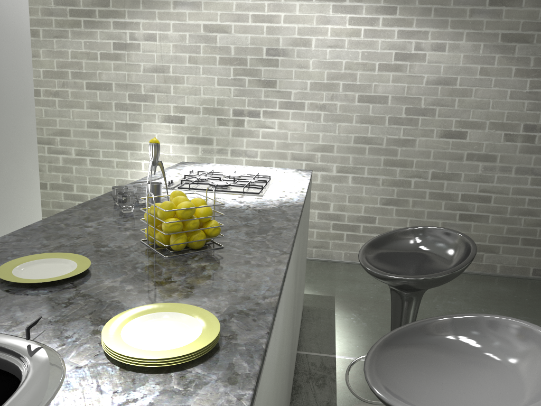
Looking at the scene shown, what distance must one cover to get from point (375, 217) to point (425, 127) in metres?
0.87

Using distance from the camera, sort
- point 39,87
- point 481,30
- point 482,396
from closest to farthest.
point 482,396 → point 481,30 → point 39,87

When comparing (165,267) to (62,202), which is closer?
(165,267)

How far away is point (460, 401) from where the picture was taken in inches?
40.9

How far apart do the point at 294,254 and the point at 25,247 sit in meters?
0.84

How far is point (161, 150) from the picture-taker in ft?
14.0

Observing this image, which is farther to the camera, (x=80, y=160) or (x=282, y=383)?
(x=80, y=160)

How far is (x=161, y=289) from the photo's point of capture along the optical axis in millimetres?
1126

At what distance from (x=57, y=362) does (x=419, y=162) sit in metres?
3.66

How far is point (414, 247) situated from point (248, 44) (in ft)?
8.54

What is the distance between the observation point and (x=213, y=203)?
2.04 metres

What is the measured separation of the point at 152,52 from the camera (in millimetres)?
4099

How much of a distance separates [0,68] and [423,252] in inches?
104

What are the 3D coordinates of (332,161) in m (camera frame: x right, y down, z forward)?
(0.54, -0.36, 4.10)

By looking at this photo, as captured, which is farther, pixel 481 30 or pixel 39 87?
pixel 39 87

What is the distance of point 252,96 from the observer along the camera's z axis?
4073 mm

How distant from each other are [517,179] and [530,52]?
1025mm

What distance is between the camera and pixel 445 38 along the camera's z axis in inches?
149

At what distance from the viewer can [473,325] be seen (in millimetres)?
1261

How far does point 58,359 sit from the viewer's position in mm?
812

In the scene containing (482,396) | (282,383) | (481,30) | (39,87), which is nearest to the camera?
(482,396)

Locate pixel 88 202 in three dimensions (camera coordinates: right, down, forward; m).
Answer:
(-0.76, 0.00, 1.95)

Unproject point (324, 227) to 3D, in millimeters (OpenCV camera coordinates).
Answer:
(490, 218, 4239)
